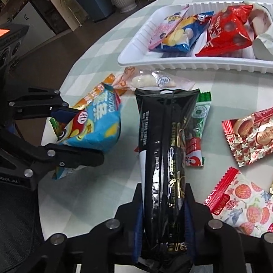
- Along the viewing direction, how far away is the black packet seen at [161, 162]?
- around 98 mm
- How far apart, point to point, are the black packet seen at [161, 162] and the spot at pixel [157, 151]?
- around 7 mm
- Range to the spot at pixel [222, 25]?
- around 172 mm
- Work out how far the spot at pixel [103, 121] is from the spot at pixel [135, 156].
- around 56 mm
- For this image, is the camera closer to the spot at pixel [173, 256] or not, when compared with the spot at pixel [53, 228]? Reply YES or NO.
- YES
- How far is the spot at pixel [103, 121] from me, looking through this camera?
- around 142 mm
